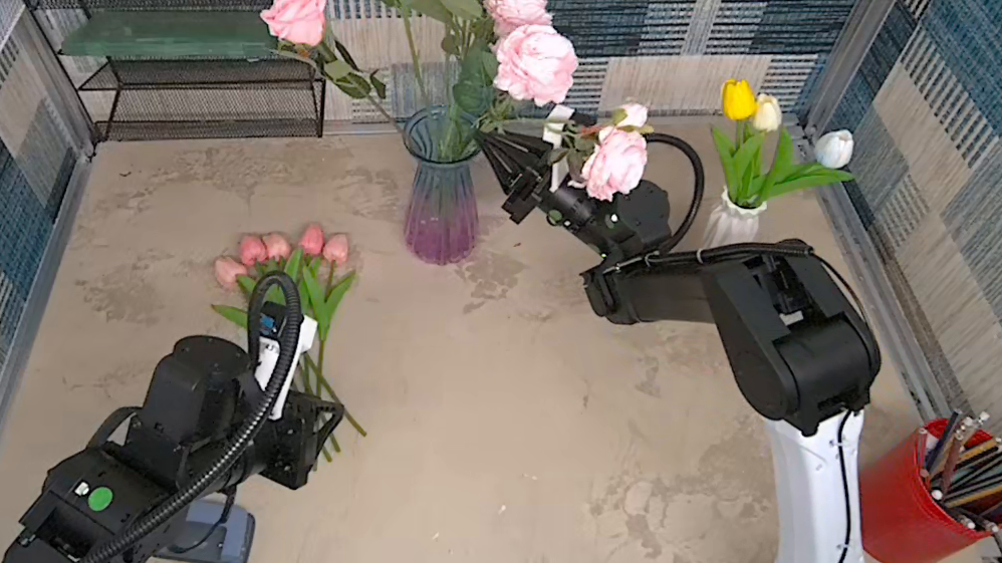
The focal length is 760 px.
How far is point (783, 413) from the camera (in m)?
0.576
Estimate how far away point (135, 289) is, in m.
1.044
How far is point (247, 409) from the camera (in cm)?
64.3
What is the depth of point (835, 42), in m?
1.158
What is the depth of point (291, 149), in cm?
121.9
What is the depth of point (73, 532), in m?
0.497
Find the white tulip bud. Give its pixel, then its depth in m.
(835, 148), 0.784 m
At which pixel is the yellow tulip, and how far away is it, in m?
(738, 102), 0.833 m
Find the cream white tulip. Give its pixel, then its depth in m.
(767, 114), 0.832 m
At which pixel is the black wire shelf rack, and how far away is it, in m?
(160, 18), 1.084 m
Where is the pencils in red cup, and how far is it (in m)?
(977, 476), 0.755 m
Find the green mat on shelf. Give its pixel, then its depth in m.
(102, 34), 1.003 m
